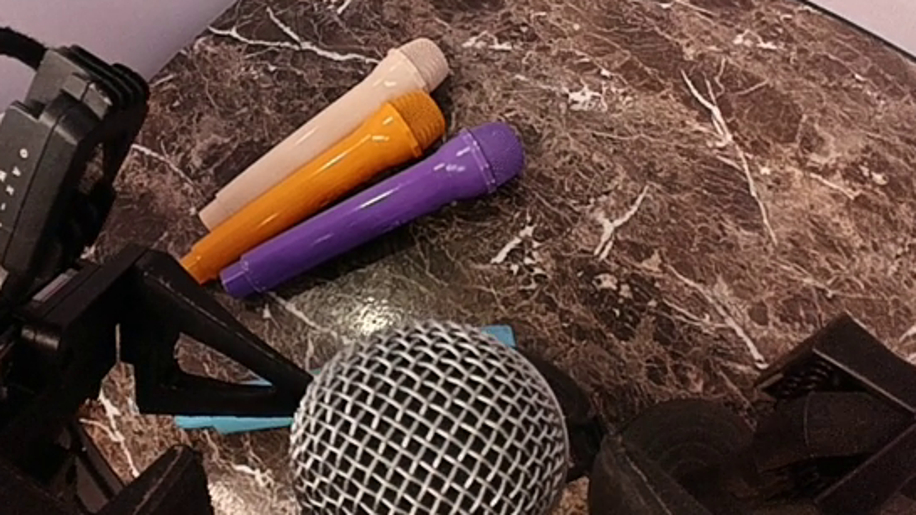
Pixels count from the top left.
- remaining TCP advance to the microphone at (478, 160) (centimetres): 29.4
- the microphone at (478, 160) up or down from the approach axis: down
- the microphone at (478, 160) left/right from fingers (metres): right by 0.052
